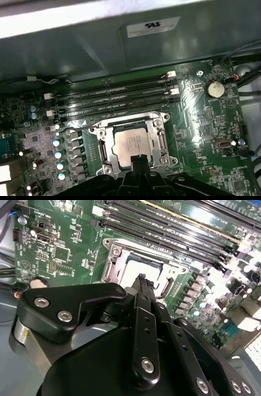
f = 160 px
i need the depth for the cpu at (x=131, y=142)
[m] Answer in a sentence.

The range from the camera to the cpu at (x=131, y=142) is 0.195 m.

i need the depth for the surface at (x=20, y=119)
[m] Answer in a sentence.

The range from the camera to the surface at (x=20, y=119) is 0.205 m.

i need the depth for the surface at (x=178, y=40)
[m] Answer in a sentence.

The range from the camera to the surface at (x=178, y=40) is 0.124 m.

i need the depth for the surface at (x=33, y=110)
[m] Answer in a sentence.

The range from the camera to the surface at (x=33, y=110) is 0.197 m.

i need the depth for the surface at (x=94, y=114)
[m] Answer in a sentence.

The range from the camera to the surface at (x=94, y=114) is 0.203 m.

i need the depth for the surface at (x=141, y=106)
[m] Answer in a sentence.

The range from the camera to the surface at (x=141, y=106) is 0.202 m.

